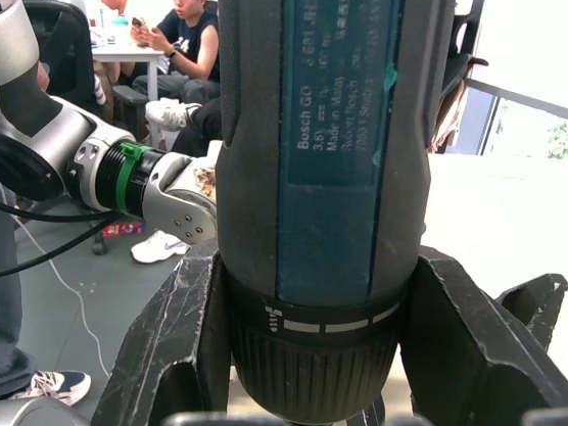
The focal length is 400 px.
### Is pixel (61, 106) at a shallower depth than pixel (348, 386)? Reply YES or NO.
NO.

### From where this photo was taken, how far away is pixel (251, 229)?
~66 millimeters.

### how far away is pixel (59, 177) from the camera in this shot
~282 millimeters.

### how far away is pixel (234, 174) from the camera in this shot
~65 millimeters.

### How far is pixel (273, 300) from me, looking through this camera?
~69 millimeters.

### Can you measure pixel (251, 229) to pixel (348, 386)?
~39 millimeters.

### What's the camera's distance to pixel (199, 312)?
~62 millimeters.

